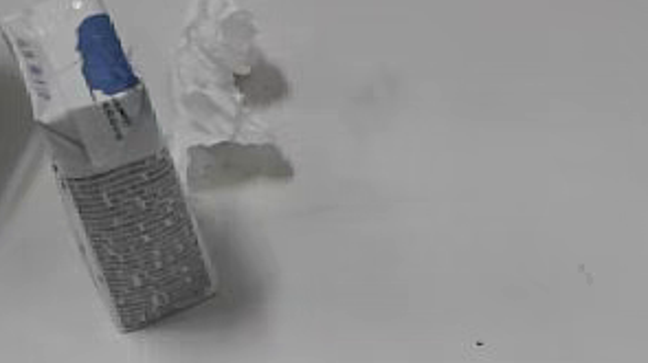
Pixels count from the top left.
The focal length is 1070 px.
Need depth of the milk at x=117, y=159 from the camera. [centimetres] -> 34.7 centimetres.
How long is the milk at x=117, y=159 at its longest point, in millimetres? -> 115 millimetres.
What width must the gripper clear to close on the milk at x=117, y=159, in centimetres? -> 3.6 centimetres.
